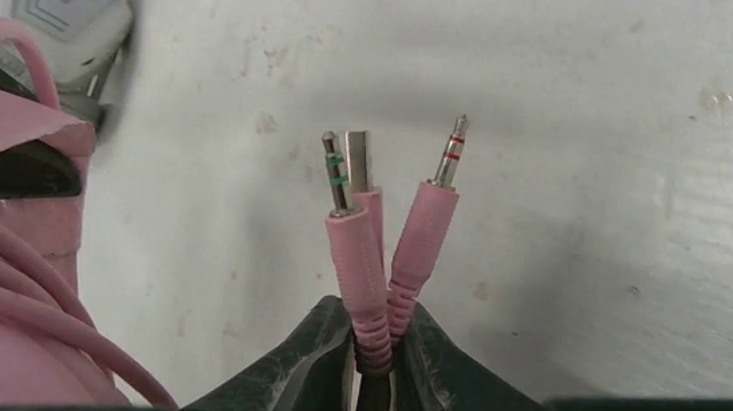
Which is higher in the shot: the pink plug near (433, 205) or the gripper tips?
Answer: The pink plug near (433, 205) is higher in the shot.
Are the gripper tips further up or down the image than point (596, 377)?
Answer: The gripper tips are further up in the image.
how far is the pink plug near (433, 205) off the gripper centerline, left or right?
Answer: Around 0.6 in right.
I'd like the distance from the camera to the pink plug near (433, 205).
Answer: It's roughly 4.8 in from the lens.
